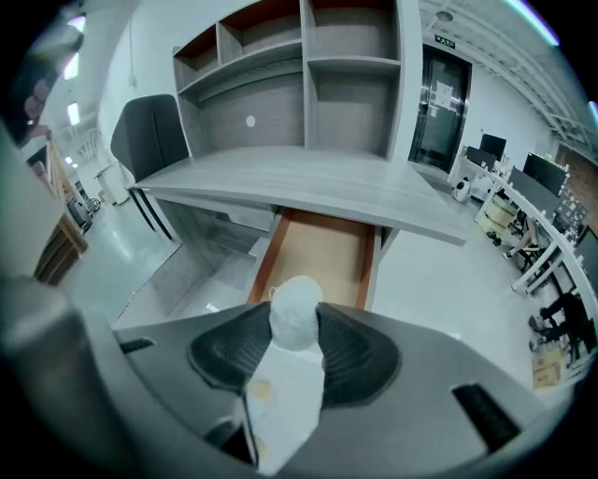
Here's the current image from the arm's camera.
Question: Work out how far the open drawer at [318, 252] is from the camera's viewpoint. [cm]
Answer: 28.8 cm.

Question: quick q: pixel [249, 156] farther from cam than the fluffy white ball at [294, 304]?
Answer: Yes.

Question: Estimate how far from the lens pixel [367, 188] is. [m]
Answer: 0.194 m.

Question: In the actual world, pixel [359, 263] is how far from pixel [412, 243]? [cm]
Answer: 75.5 cm.

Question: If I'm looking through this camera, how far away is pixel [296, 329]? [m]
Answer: 0.101 m.

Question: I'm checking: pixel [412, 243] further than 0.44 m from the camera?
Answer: Yes.

